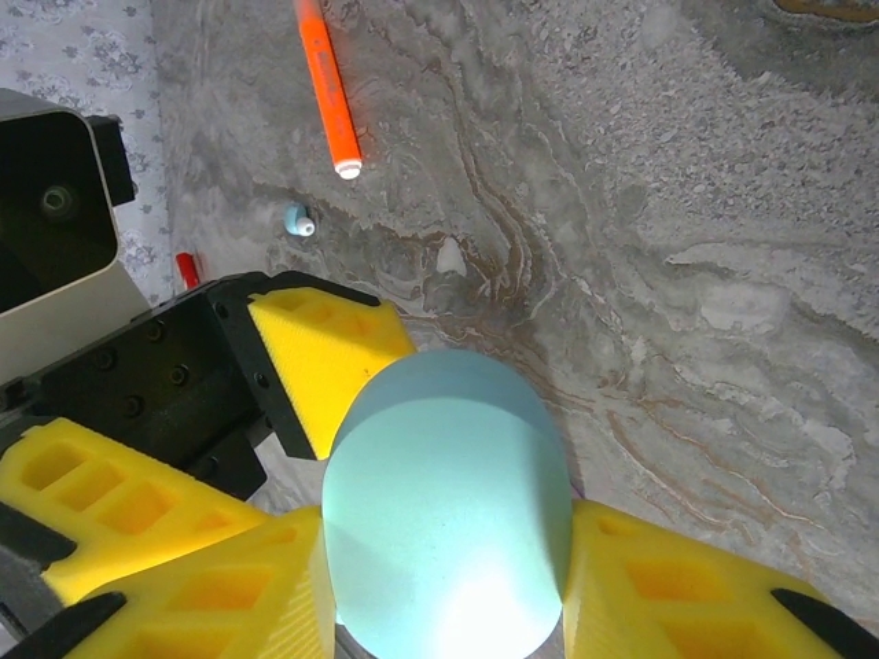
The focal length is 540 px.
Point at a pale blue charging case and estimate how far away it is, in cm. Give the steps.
Position in the image: (447, 496)
Edge pixels: (323, 504), (570, 504)
Apparent size = 570 − 323 = 247 px
Physical size ≈ 3.8 cm
Depth = focal length × physical size ÷ apparent size = 540 × 3.8 ÷ 247 = 8.3 cm
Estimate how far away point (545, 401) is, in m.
0.224
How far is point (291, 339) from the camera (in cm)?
15.7
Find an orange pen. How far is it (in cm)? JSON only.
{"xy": [327, 89], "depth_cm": 30.7}
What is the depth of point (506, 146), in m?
0.224
